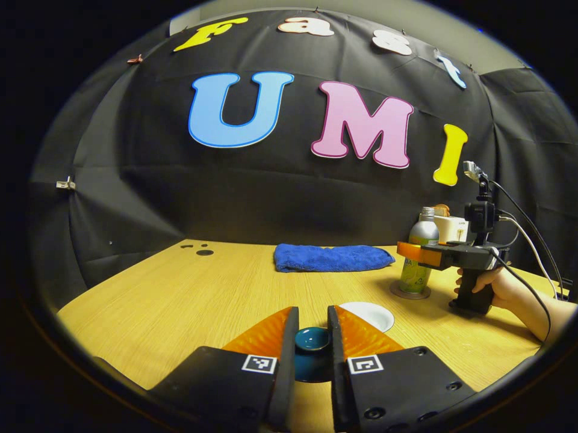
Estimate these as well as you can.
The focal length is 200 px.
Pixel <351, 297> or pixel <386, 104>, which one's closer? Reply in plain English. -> Should be pixel <351, 297>.
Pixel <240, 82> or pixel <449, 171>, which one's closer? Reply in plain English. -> Should be pixel <240, 82>.
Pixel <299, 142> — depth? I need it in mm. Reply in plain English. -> 557 millimetres or so.
